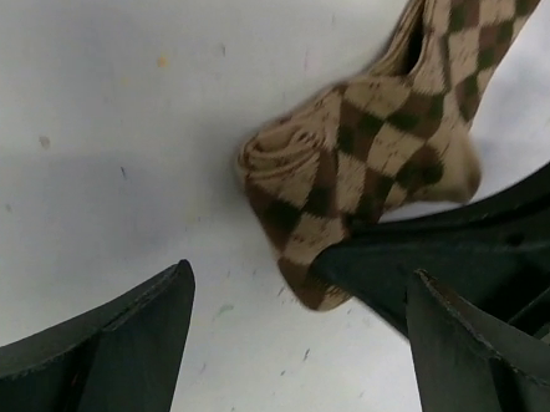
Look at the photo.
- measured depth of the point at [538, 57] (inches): 11
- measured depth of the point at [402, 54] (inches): 8
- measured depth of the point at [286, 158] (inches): 7
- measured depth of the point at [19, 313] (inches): 7
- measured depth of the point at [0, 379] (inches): 3
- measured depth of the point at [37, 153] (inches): 6
